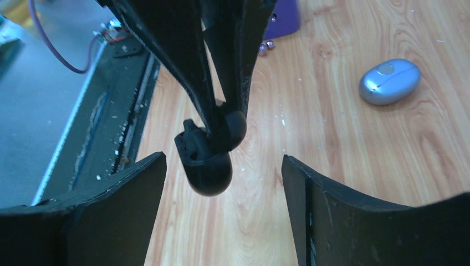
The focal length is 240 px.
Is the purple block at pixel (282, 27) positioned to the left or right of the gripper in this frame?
right
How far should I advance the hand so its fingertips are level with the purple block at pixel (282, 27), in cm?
27.4
